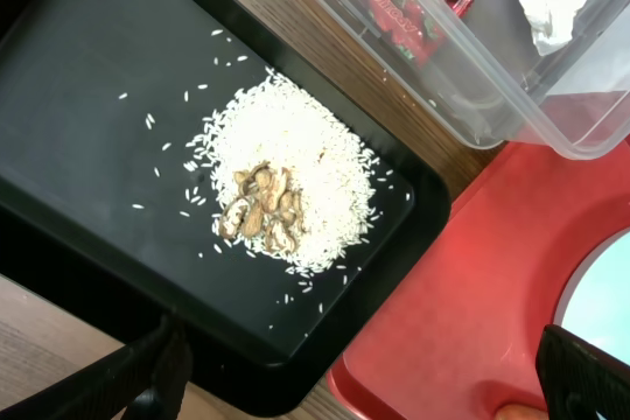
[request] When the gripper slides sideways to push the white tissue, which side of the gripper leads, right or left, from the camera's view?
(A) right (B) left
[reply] A
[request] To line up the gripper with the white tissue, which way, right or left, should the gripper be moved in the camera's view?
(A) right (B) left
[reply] A
